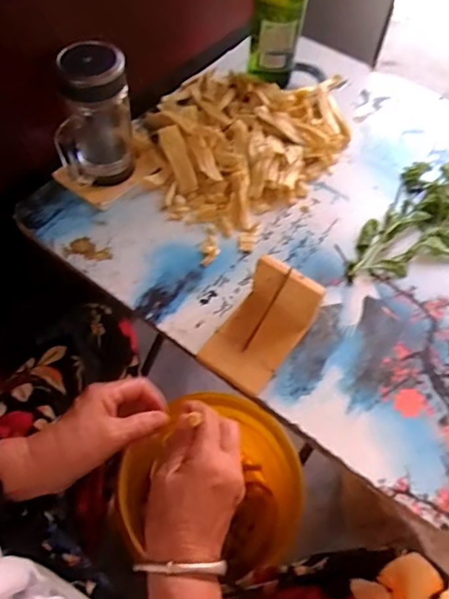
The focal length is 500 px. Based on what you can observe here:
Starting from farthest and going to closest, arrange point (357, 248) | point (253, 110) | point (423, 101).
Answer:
1. point (423, 101)
2. point (253, 110)
3. point (357, 248)

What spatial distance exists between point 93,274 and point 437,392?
396 millimetres

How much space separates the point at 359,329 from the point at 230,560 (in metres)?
0.501

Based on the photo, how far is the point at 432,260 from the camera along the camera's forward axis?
0.612m

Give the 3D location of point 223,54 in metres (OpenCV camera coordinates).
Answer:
(-0.001, -0.440, 0.877)

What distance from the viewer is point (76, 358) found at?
0.598 metres

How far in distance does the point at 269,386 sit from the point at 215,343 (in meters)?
0.070

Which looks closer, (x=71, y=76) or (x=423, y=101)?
(x=71, y=76)

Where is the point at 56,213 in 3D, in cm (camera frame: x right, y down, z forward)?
(-21.9, -11.2, 63.9)

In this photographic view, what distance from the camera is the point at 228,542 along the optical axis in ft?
2.788

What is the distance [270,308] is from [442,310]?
0.205 m

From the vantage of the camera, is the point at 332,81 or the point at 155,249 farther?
the point at 332,81

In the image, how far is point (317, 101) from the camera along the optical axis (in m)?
0.776

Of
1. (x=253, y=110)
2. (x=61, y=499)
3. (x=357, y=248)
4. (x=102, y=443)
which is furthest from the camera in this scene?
(x=253, y=110)

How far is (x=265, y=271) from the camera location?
0.523 metres

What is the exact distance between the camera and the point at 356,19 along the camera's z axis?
51.84 inches

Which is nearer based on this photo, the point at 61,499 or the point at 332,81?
the point at 61,499

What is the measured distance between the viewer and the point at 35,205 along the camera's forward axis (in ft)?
2.118

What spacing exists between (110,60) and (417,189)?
0.450 m

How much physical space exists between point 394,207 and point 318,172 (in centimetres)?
11.2

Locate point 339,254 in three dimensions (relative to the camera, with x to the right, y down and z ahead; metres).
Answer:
(0.140, -0.056, 0.612)

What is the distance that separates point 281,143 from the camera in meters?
0.693

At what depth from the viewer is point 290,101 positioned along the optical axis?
0.713 m
